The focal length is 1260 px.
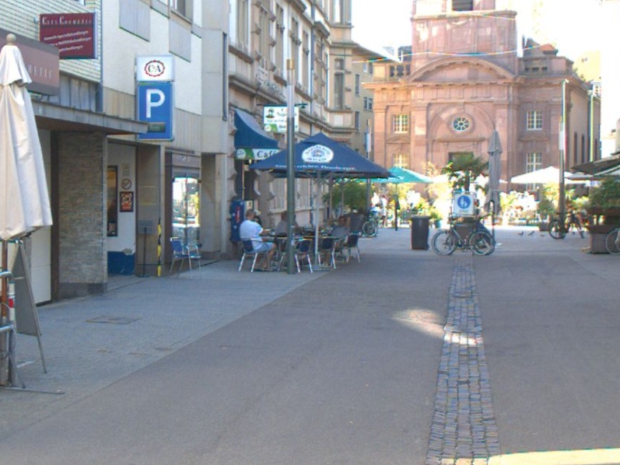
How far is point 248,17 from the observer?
117 feet

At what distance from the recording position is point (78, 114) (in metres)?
16.9

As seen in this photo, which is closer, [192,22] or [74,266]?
[74,266]

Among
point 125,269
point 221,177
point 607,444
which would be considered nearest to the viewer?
point 607,444

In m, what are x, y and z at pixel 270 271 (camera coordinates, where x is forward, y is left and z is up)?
(27.90, 0.89, -0.83)

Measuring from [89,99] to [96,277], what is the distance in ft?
9.28

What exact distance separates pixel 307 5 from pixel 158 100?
1090 inches

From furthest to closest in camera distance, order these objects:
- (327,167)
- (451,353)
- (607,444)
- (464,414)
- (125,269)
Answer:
(327,167), (125,269), (451,353), (464,414), (607,444)

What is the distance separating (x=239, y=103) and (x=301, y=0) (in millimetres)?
11953

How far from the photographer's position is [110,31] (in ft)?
70.0

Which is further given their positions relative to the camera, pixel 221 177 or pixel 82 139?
pixel 221 177

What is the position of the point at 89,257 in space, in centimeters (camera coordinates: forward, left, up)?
(2059, 365, -40)

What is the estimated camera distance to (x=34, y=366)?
11566 millimetres

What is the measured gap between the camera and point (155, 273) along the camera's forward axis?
25.4 metres

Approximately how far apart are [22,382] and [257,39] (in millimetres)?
27032

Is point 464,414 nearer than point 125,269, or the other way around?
point 464,414

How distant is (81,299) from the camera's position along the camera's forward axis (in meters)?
19.9

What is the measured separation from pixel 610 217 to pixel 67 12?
896 inches

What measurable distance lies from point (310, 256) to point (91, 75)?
1176cm

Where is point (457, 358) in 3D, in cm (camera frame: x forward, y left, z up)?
(1386, -159, -130)

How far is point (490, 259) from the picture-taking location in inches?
1372

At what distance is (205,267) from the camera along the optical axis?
29.1 m

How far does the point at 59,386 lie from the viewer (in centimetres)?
1038
